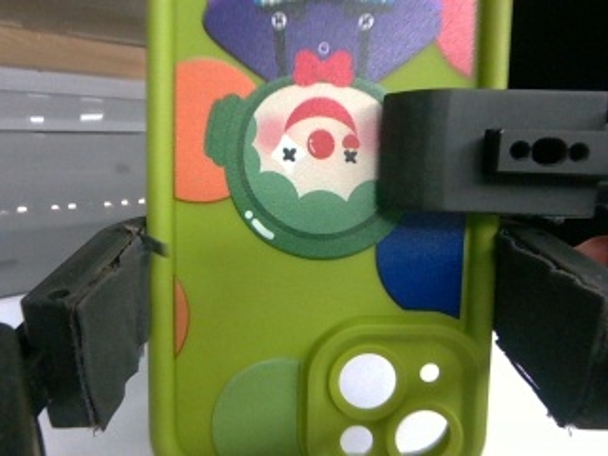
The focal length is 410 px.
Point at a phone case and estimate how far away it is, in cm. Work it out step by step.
Location: (322, 291)
Endpoints: (151, 228), (494, 228)
Size in pixels = 494 - 151 = 343 px
Real size ≈ 7.0 cm
Depth = focal length · real size / size in pixels = 410 · 7.0 / 343 = 8.4 cm
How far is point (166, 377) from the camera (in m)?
0.086
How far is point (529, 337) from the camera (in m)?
0.073
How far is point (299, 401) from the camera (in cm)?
8.9
